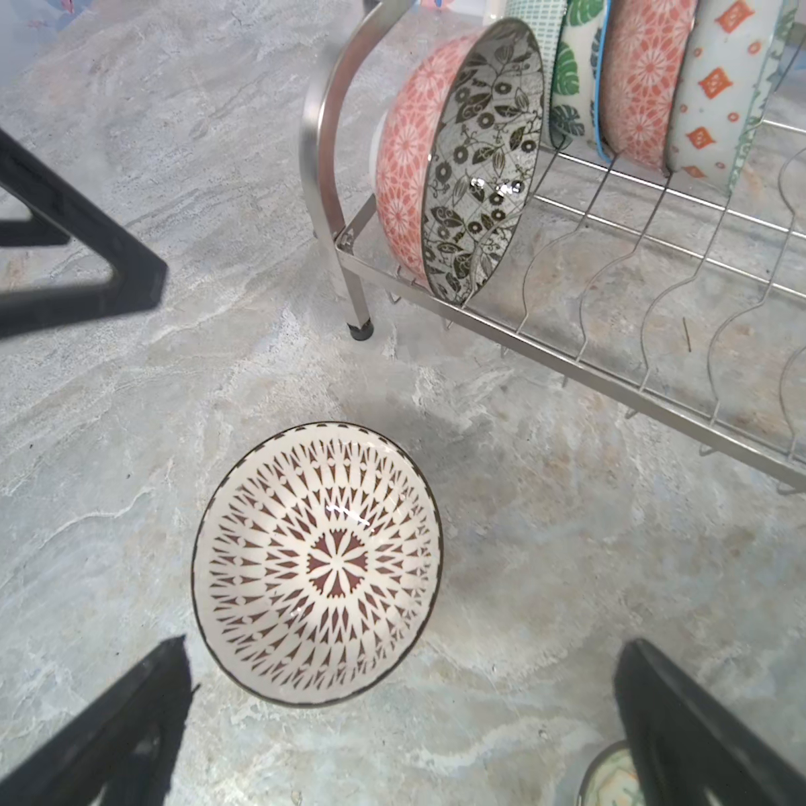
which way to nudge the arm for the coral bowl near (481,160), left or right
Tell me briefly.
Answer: Easy: right.
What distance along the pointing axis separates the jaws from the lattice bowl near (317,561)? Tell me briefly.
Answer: 4.8 inches or so.
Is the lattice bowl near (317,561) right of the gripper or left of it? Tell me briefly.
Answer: Confirmed: left.
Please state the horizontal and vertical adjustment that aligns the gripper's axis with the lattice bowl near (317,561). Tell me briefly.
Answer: You'd move 1.8 inches left and 3.8 inches down.
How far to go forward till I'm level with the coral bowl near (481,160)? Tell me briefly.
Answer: Something like 9.2 inches.
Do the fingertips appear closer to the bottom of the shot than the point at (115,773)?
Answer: No.
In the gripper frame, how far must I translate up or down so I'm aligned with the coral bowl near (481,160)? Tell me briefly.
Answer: Move 3.5 inches up.
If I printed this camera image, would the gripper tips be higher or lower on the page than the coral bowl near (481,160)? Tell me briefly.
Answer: In the camera image, the gripper tips appear lower than the coral bowl near (481,160).
